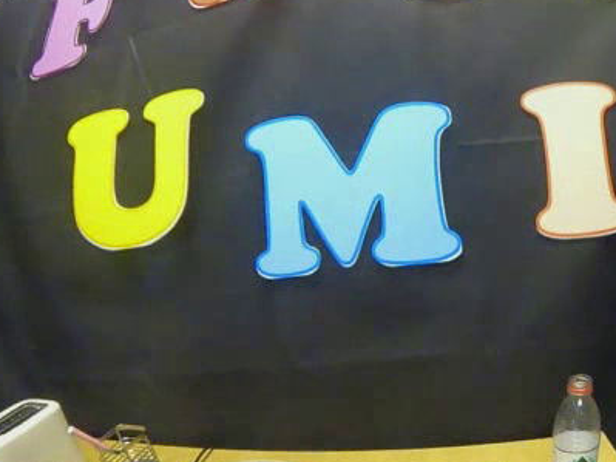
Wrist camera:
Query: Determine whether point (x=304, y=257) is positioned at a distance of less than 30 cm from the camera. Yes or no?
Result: no
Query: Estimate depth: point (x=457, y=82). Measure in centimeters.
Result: Point (x=457, y=82) sits about 78.4 cm away.
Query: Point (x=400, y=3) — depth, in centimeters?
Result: Somewhere near 81.1 cm.
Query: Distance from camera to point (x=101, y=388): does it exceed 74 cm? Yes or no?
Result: yes
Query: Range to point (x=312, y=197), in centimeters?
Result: About 83.4 cm from the camera.
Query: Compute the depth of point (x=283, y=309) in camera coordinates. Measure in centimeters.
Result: It's 84.6 cm away.
